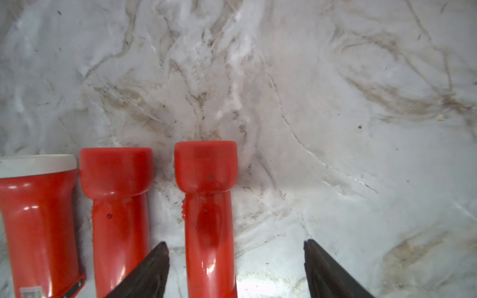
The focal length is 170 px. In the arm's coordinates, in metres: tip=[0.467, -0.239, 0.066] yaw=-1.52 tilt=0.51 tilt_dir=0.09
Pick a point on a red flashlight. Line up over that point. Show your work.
Red flashlight: at (208, 206)
Where the gripper would land: (237, 219)
Gap right in the picture ≈ -0.019 m
Gap up in the picture ≈ 0.018 m
Picture right, in the arm's axes = (cos(yaw), sin(yaw)) = (cos(-1.52), sin(-1.52)) = (0.051, -0.999)
Picture up, in the arm's axes = (-sin(yaw), cos(yaw)) = (0.999, 0.051)
Move = gap right × picture right + gap up × picture up = -0.019 × (0.051, -0.999) + 0.018 × (0.999, 0.051) = (0.017, 0.020) m
New position = tip + move = (0.467, -0.239) + (0.017, 0.020) = (0.484, -0.219) m
Length of the move = √(0.017² + 0.020²) = 0.026 m
Lined up before moving (within 0.02 m)? 0.026 ≥ 0.02, so no
